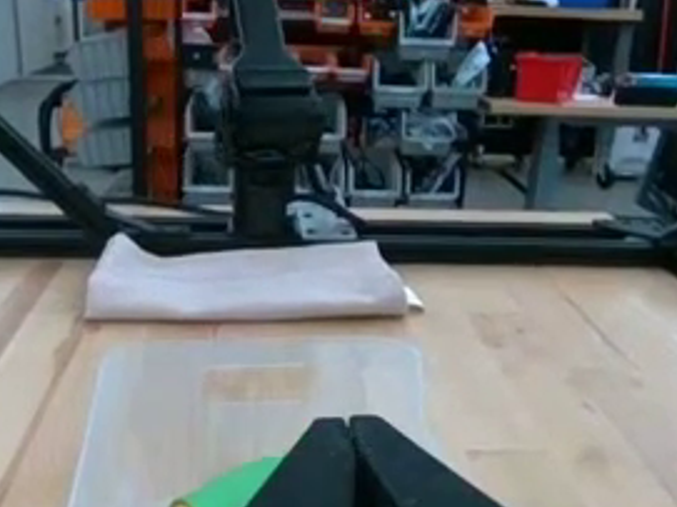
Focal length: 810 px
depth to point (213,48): 86in
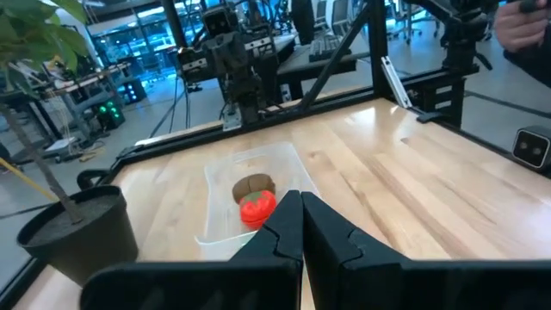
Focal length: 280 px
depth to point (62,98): 153in
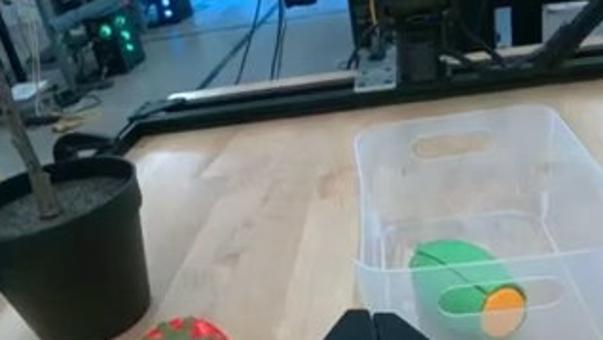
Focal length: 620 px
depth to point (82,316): 15in
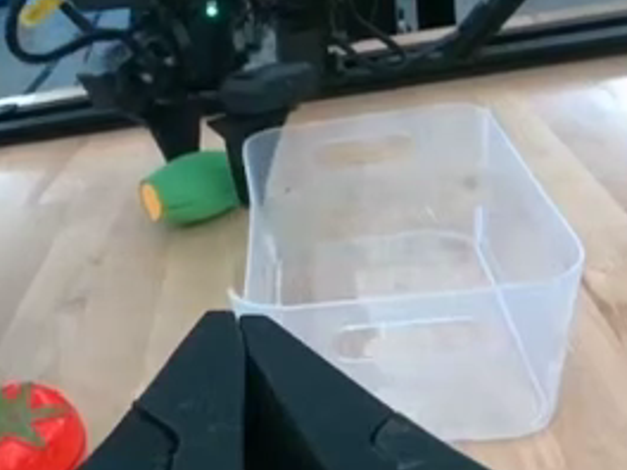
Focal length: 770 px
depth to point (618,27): 30in
